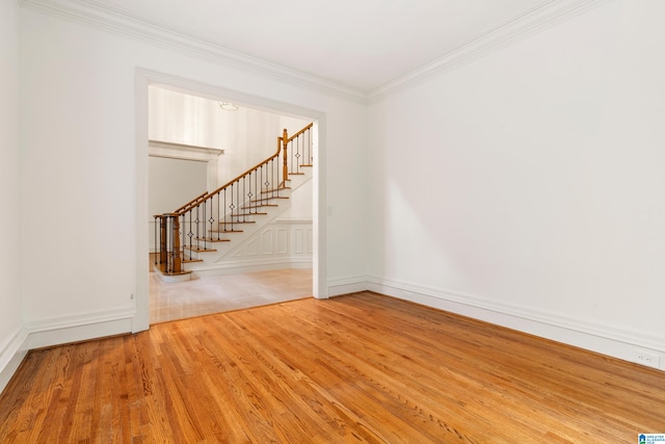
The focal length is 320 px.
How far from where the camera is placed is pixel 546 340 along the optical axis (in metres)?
2.79

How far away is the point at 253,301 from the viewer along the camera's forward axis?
417cm

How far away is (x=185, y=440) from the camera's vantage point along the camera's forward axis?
4.97 ft

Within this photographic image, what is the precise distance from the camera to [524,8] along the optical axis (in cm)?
281

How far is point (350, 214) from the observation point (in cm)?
458

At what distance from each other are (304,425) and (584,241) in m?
2.58

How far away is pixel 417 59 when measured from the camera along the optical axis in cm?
372

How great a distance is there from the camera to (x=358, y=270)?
15.3 ft

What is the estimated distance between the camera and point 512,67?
10.1 ft

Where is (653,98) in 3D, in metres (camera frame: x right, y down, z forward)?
(2.31, -0.89, 2.29)

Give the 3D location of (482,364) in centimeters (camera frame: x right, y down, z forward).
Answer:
(111, 105, 234)

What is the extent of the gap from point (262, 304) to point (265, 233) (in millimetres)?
2958

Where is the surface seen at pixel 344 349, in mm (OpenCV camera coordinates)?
(98, 1047, 2604)

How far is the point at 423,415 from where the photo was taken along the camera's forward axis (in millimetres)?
1731

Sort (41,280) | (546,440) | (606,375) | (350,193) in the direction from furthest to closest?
(350,193) > (41,280) > (606,375) > (546,440)

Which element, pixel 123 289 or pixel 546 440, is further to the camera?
pixel 123 289

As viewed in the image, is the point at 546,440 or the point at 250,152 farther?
the point at 250,152

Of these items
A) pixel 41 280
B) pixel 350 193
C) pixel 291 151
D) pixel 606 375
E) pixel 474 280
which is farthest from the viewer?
pixel 291 151

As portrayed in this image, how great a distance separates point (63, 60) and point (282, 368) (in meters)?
3.08

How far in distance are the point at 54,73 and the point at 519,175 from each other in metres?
4.17

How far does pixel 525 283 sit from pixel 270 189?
5.95 meters

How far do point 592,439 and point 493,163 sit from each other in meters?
2.38

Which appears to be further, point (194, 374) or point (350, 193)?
point (350, 193)
